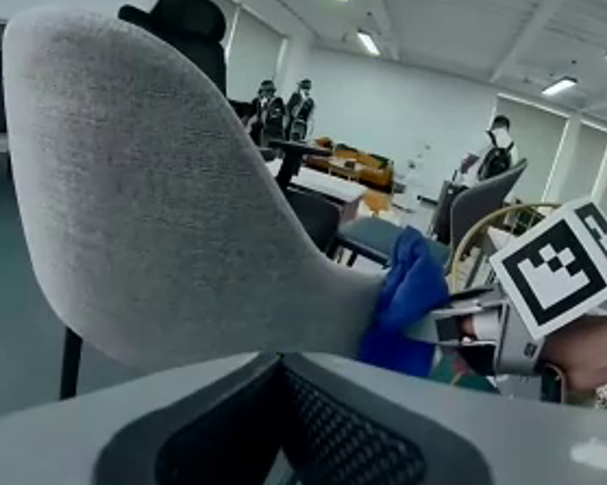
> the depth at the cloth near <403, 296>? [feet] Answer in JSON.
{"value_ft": 0.9}
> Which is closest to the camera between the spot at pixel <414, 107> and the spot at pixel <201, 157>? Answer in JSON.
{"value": "spot at pixel <201, 157>"}
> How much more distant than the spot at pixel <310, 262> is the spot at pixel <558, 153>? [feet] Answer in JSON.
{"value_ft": 14.1}
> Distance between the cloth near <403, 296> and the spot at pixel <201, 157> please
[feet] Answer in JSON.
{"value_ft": 0.7}
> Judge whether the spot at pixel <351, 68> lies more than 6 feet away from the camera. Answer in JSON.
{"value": true}
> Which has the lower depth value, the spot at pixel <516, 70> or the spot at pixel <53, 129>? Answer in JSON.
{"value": "spot at pixel <53, 129>"}
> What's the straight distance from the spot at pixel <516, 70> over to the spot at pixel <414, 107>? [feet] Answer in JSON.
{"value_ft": 5.4}
